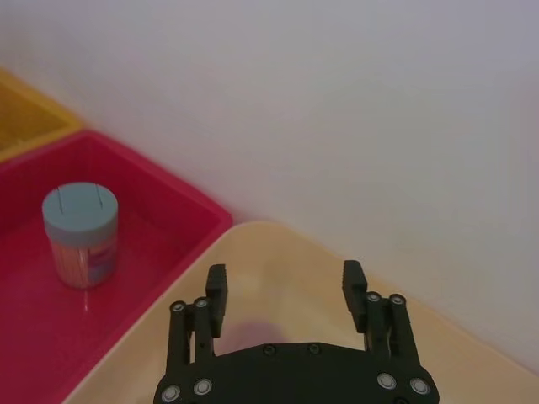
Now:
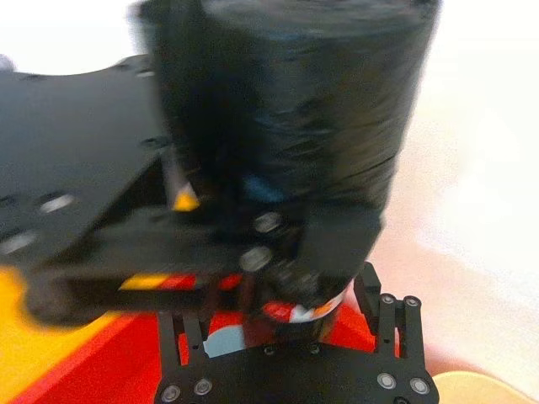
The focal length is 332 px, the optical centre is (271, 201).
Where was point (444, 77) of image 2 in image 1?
out of view
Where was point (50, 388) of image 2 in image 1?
out of view
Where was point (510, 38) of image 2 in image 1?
out of view
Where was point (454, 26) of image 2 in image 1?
out of view
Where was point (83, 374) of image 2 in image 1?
out of view
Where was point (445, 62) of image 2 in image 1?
out of view
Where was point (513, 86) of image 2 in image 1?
out of view
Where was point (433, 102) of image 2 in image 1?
out of view
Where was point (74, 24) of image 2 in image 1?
out of view
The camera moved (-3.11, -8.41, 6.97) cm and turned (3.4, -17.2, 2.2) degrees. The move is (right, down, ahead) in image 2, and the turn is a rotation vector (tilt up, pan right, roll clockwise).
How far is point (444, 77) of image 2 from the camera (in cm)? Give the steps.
Match in image 1: out of view, so can't triangulate
Depth: about 14.3 cm
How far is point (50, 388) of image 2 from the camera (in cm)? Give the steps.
Match in image 1: out of view, so can't triangulate
Depth: about 19.6 cm
